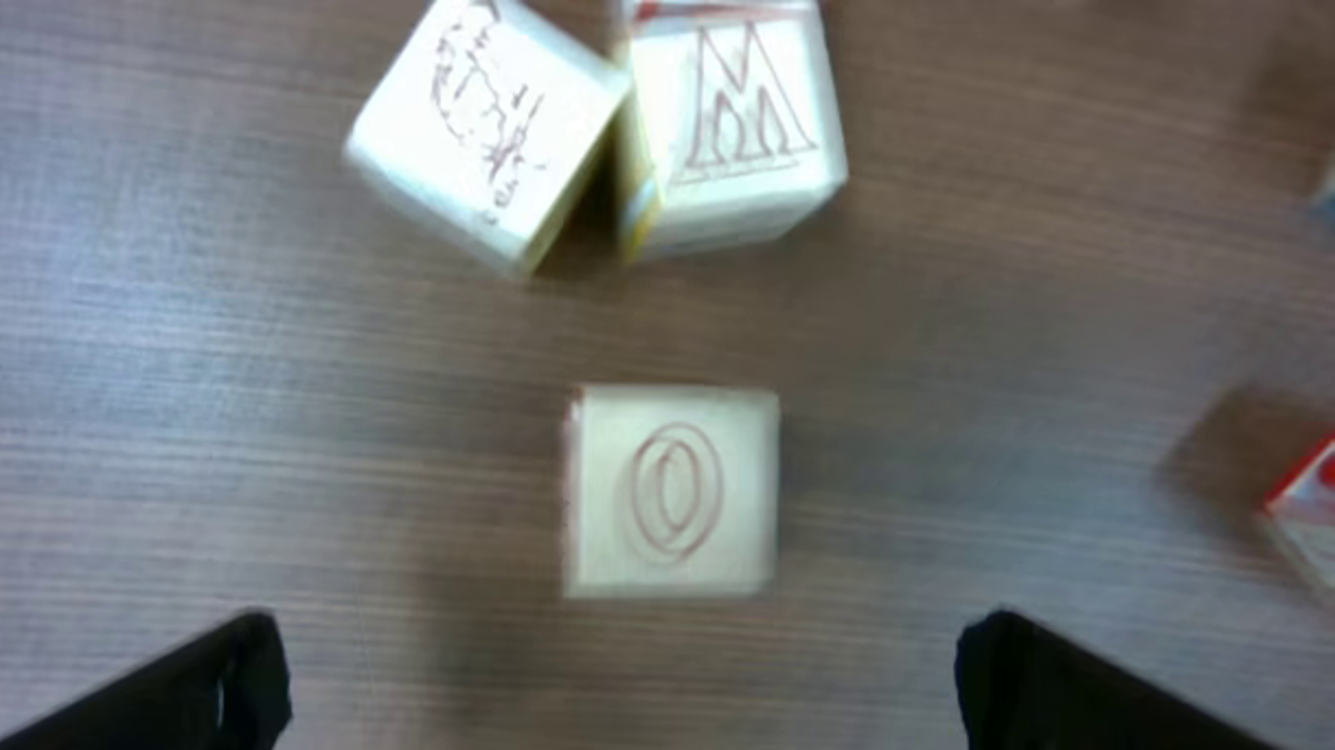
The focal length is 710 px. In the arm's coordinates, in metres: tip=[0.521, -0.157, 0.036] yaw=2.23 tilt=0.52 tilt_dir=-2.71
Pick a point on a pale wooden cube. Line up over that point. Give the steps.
Pale wooden cube: pixel (669, 446)
Where the gripper would land: (599, 577)
Offset right in the picture: about 0.008 m
Offset up in the picture: about 0.027 m
Picture right, in the arm's axes = (cos(yaw), sin(yaw)) = (cos(2.23), sin(2.23)) = (-0.612, 0.790)
Picture up, in the arm's axes = (-sin(yaw), cos(yaw)) = (-0.790, -0.612)
Move = offset right * picture right + offset up * picture up = 0.008 * (-0.612, 0.790) + 0.027 * (-0.790, -0.612) = (-0.026, -0.010) m
New position = tip + move = (0.521, -0.157) + (-0.026, -0.010) = (0.495, -0.167) m
Distance to move = sqrt((-0.026)^2 + (-0.010)^2) = 0.028 m
Lined up before moving (within 0.02 m)? 0.028 >= 0.02, so no
